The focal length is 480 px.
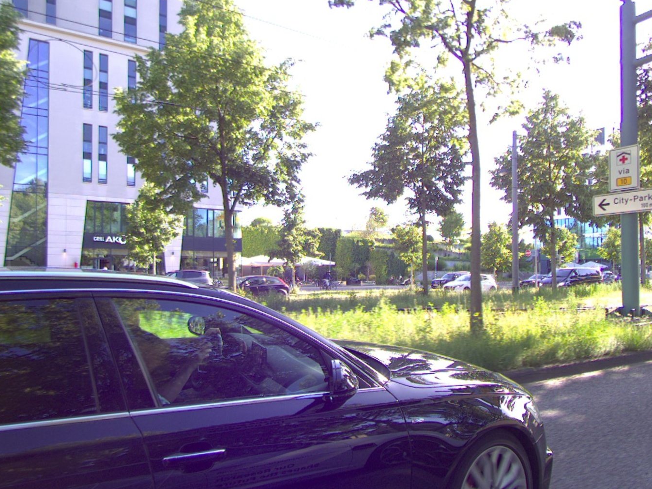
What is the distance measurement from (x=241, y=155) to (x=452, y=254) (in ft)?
170

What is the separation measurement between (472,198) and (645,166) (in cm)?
899

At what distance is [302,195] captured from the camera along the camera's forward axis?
3245cm

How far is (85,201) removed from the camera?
37341 mm

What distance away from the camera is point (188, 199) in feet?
49.8

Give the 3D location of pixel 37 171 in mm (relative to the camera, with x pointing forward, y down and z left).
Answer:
(35733, -5398, 22092)

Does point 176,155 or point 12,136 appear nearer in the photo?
point 12,136

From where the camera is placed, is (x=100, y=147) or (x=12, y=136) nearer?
(x=12, y=136)

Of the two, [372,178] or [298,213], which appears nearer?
[372,178]

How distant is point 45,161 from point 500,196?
32.8 m

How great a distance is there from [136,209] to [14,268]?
15.8m

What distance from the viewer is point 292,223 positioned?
102ft

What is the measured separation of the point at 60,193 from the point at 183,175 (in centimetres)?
2542

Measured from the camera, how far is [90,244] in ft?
124

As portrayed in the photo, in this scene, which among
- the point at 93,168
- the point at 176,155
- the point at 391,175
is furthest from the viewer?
the point at 93,168

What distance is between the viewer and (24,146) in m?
14.3

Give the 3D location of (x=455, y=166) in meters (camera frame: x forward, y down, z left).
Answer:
(22.57, -3.46, -6.02)

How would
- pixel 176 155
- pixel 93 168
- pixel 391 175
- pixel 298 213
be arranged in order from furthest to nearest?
pixel 93 168 → pixel 298 213 → pixel 391 175 → pixel 176 155

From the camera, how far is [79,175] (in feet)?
121

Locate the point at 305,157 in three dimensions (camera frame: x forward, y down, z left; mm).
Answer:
(18956, -3316, 819)

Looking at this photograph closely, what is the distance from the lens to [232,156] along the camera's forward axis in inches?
688

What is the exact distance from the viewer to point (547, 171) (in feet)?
93.1

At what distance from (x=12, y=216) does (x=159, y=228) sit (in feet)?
53.1
